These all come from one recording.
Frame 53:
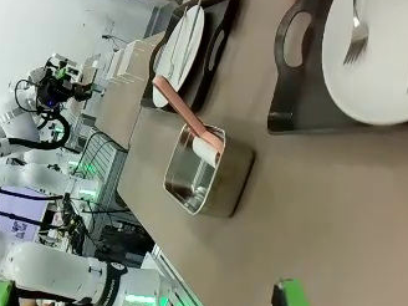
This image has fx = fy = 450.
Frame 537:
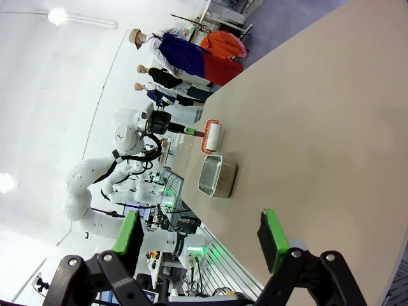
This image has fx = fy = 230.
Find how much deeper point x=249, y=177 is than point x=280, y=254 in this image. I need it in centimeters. How much farther point x=249, y=177 is than point x=280, y=254 from the camera: 49.4cm.
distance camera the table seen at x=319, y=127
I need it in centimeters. The photo places the table seen at x=319, y=127 at a depth of 38.6cm.
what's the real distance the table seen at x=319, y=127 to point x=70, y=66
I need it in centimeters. The actual distance between the table seen at x=319, y=127 and point x=70, y=66 is close to 475.3cm.
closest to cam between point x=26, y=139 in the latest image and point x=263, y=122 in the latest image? Depth-wise, of point x=26, y=139 in the latest image and point x=263, y=122 in the latest image, the nearer is point x=263, y=122 in the latest image.
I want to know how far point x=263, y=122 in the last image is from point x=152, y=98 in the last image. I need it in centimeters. Taking depth into account, point x=263, y=122 in the last image and point x=152, y=98 in the last image are 416.5cm apart.
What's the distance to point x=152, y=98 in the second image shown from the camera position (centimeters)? The distance between the lens and point x=152, y=98 in the second image shown is 442.8cm.
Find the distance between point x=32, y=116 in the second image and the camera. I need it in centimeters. Seen from the camera, point x=32, y=116 in the second image lies at a depth of 361.6cm.
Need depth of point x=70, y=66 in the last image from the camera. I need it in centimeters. The distance from the camera to point x=70, y=66 in the last image is 376.6cm.
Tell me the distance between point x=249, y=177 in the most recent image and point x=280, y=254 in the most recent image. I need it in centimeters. In the real scene, point x=249, y=177 in the most recent image and point x=280, y=254 in the most recent image are separated by 50.0cm, point to point.
